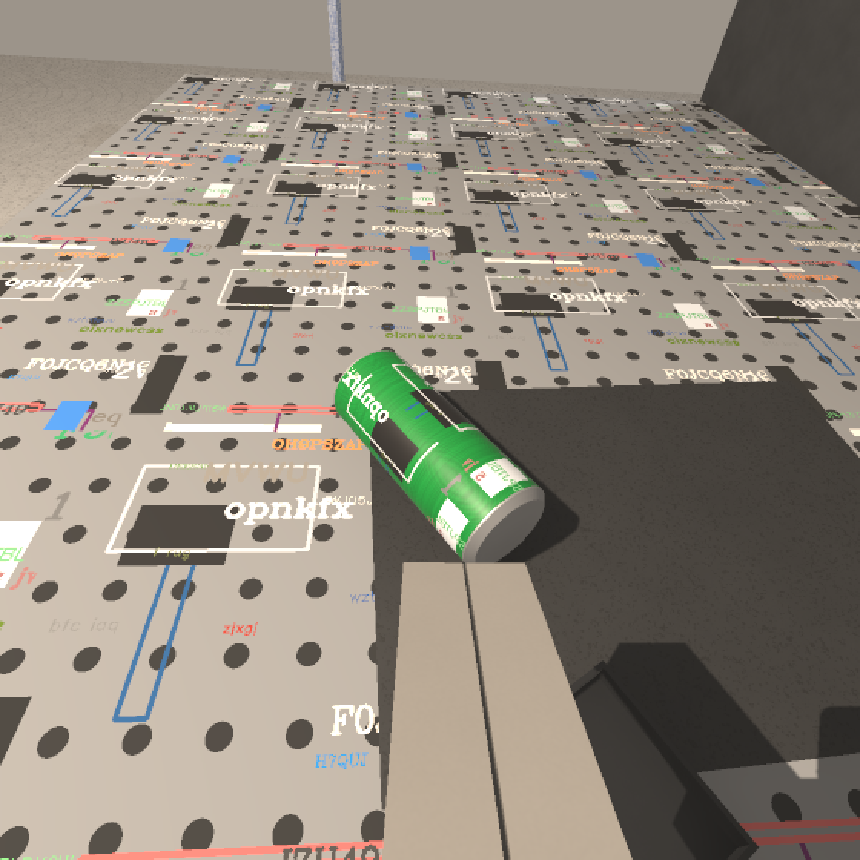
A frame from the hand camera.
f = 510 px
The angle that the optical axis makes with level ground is 46 degrees.
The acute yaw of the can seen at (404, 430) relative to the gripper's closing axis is 54 degrees.
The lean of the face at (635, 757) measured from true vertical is 90 degrees.
